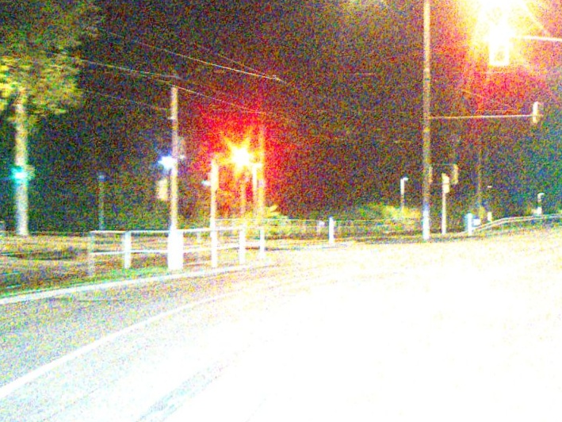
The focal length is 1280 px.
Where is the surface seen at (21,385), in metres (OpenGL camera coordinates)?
(-2.20, -1.42, -11.10)

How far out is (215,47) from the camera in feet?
244

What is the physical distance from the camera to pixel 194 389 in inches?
423

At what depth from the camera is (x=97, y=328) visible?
16380 mm

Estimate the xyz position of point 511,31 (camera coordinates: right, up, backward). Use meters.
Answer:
(6.32, 4.69, -34.72)

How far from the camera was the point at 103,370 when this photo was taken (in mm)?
12134

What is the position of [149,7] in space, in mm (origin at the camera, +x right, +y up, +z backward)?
(-7180, 10646, -70799)

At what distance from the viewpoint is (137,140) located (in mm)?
70637

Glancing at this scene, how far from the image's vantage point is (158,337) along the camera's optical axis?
49.1 ft

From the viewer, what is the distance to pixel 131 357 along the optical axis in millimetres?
13063

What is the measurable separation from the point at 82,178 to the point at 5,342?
59.0 metres

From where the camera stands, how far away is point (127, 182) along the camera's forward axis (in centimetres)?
6886

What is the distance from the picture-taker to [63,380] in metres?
11.3
